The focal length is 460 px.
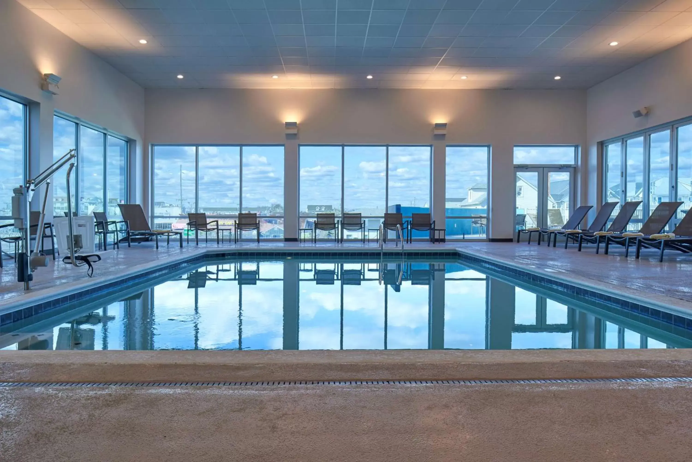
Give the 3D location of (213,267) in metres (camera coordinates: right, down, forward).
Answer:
(-2.02, 0.55, 6.95)

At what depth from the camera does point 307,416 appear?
1668mm

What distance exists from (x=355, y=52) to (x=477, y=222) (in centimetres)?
527

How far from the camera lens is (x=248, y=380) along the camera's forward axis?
6.59ft

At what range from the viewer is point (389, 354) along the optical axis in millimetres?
2207

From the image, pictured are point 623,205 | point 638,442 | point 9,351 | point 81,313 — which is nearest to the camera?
point 638,442

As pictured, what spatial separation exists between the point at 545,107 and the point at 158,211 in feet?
31.9

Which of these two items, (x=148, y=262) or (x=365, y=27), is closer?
(x=148, y=262)

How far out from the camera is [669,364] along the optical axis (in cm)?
209

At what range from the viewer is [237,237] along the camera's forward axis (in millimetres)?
11484

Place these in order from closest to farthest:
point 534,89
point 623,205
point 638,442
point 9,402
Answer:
1. point 638,442
2. point 9,402
3. point 623,205
4. point 534,89

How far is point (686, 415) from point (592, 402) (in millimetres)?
308

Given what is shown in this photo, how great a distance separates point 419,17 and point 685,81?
486 cm

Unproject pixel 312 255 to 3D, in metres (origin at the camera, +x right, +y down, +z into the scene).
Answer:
(-0.62, 0.45, 8.44)

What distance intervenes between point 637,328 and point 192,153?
33.1 feet

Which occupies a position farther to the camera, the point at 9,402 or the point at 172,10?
the point at 172,10

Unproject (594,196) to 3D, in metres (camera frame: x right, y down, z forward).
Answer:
(5.86, -0.82, 10.76)

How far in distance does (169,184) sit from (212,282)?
6608mm

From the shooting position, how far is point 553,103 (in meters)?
10.9

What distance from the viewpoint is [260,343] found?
296 cm

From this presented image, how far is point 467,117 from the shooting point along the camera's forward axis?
10898mm

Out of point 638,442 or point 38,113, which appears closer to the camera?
point 638,442

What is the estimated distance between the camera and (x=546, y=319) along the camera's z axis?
12.1 ft
